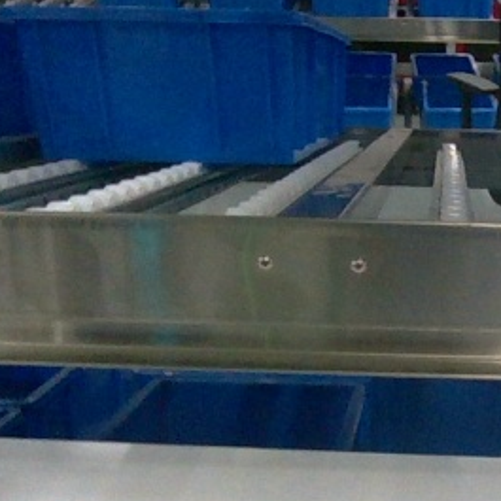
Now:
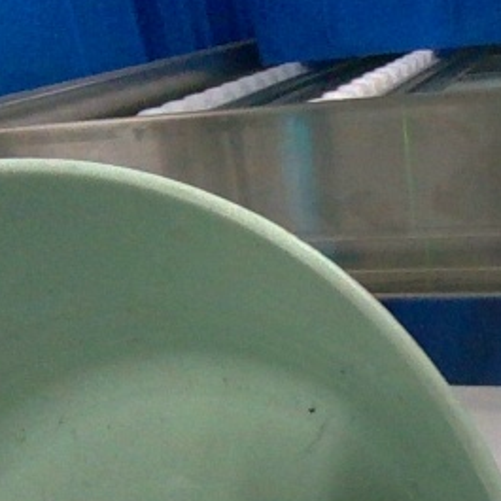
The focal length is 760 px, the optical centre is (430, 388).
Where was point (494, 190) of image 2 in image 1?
[160, 290]
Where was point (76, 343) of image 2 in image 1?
out of view
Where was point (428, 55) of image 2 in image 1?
[195, 167]
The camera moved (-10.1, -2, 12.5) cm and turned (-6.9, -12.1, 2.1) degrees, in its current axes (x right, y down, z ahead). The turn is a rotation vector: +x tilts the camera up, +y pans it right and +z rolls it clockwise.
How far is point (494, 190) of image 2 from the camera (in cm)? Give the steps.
In image 1: (160, 290)
Lens distortion: small
Without the rotation = (160, 290) rotated by (6.9, 12.1, -2.1) degrees = (322, 209)
Disparity in x = 322 - 494 = -172 px
Pixels from centre = 322 - 430 = -108 px
Depth = (focal length * move right - pixels from centre * move ahead) / disparity = (760 * (-10.1) - (-108) * 12.5) / (-172) = (-7676 - (-1350)) / (-172) = -6326 / (-172) = 36.8 cm
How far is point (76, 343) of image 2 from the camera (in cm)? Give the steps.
In image 1: out of view, so can't triangulate
Estimated depth ≈ 10.8 cm
